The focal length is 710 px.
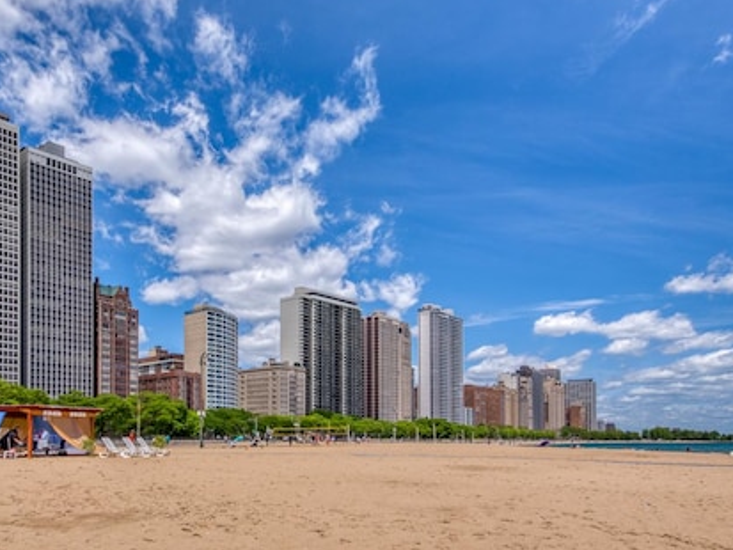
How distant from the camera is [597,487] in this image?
23744 millimetres

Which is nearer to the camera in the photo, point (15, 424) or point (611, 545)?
point (611, 545)

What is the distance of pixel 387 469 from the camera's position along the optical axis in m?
31.5

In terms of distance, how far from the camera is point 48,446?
117ft

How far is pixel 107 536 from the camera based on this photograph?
1205 cm

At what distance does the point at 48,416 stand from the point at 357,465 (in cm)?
1670

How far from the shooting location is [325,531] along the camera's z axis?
43.6ft

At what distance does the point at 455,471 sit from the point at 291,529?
1818cm

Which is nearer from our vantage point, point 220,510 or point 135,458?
point 220,510

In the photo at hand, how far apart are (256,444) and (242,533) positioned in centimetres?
6184

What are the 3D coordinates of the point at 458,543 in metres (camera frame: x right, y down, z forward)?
(1.55, 4.61, 12.49)

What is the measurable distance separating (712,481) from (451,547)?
1900 cm

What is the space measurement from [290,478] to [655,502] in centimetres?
1166

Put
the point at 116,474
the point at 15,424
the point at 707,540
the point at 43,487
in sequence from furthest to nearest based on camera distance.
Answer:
the point at 15,424 → the point at 116,474 → the point at 43,487 → the point at 707,540

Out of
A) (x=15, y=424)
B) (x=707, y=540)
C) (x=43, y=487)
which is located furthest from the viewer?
(x=15, y=424)

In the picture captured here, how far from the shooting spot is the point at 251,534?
12686mm

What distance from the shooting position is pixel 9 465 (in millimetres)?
27353

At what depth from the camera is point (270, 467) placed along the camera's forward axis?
31341mm

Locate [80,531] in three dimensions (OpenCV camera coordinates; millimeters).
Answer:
(-5131, 4593, 12461)

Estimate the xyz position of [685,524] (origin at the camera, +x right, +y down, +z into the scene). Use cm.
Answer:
(671, 527, 1582)

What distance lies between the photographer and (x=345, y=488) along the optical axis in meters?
21.3

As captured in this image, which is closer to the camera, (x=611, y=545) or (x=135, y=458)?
(x=611, y=545)

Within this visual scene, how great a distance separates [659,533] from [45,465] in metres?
23.3
